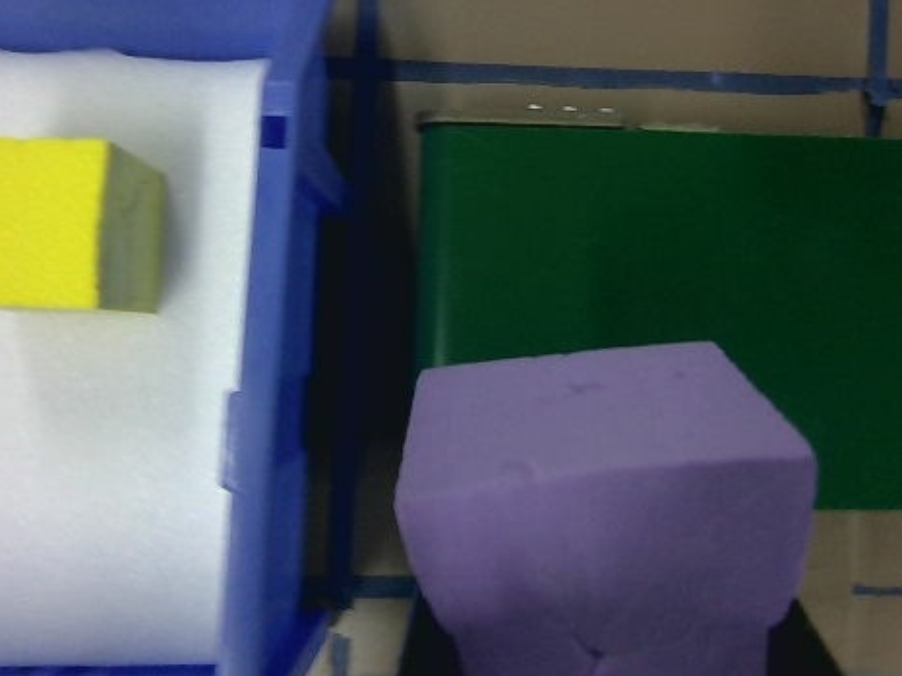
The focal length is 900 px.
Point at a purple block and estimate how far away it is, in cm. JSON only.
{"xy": [602, 502], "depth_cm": 13.0}
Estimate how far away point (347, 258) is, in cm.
41.0
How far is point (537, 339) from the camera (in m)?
0.342
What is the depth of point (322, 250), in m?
0.409
